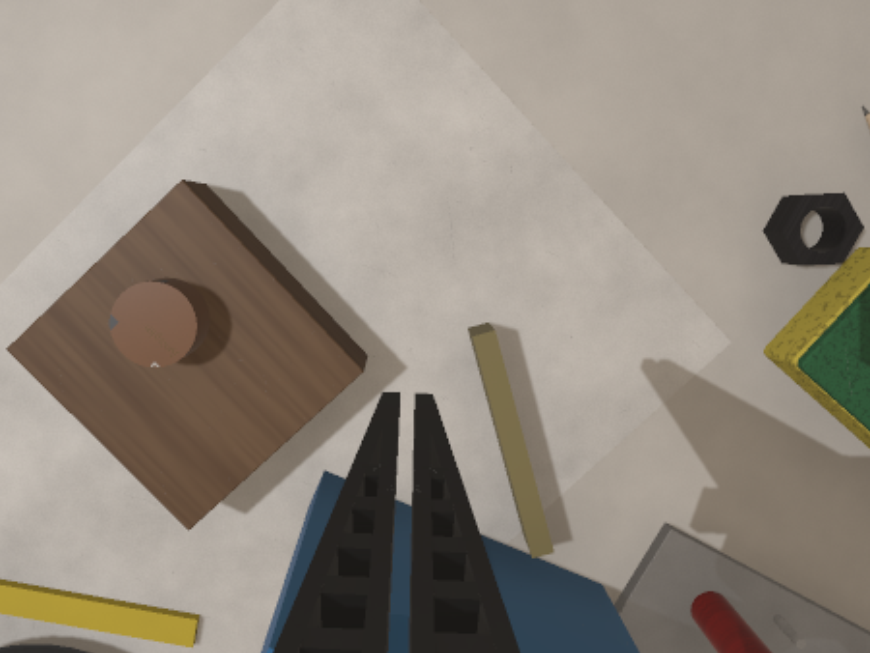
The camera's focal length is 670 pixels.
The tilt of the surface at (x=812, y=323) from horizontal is 90 deg.
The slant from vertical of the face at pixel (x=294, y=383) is 90 deg.
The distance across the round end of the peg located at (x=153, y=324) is 35mm.
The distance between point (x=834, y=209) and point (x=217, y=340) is 281mm.
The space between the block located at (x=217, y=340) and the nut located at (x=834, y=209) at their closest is 198mm.
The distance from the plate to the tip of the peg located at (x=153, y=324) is 18mm.
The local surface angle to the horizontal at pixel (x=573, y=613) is 90 deg.
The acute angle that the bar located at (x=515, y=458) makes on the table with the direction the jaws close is 73 deg.
